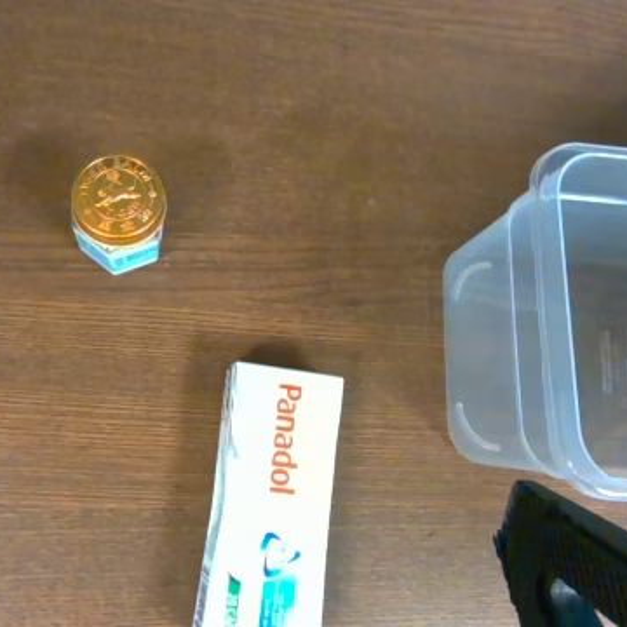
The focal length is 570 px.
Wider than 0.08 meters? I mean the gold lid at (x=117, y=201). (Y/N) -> N.
